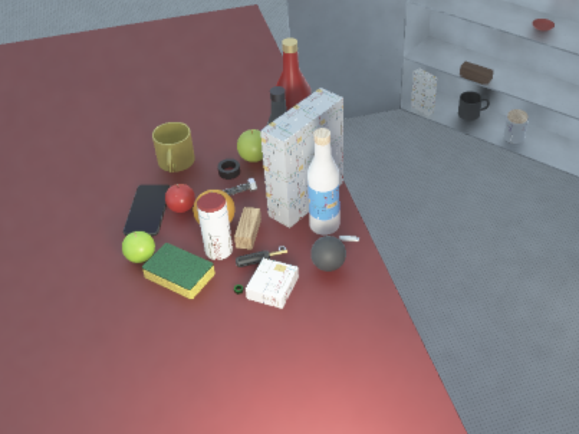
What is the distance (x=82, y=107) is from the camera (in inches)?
73.07

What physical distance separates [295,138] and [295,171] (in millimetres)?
77

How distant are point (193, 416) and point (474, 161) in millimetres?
1895

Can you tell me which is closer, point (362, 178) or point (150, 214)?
point (150, 214)

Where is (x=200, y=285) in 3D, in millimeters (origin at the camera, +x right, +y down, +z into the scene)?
(-162, 124, 1407)

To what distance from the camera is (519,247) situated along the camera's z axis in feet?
8.215

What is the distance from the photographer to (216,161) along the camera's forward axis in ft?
5.519

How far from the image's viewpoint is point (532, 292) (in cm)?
236.4

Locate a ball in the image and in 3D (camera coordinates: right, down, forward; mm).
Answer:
[328,253], at (71, 67, 1385)

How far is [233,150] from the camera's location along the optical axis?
5.605ft

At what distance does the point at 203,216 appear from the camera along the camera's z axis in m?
1.388

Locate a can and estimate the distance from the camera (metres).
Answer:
[214,226], 1.400 metres

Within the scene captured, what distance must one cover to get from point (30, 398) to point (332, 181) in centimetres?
63.1

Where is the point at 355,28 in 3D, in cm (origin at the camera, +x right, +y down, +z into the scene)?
(24.6, -70.4, 278.2)

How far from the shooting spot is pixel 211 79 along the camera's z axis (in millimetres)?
1918

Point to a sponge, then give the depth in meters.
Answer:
(178,270), 1.412 meters

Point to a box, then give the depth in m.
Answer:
(298, 153), 1.421 m

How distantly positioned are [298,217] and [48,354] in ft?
1.722

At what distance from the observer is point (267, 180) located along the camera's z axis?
147.4cm

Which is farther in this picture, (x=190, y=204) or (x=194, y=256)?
(x=190, y=204)
